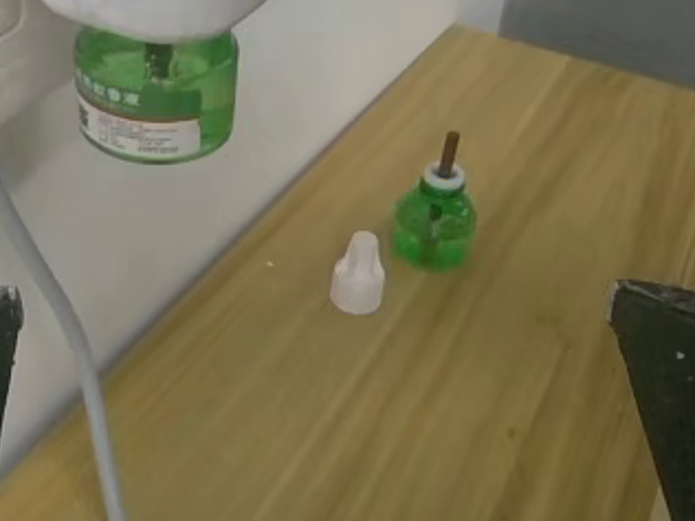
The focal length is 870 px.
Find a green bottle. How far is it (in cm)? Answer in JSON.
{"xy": [152, 100], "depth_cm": 20.1}
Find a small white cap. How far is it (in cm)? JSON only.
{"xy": [359, 278], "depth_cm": 42.3}
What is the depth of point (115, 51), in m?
0.197
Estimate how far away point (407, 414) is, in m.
0.386
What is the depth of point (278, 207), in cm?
49.4
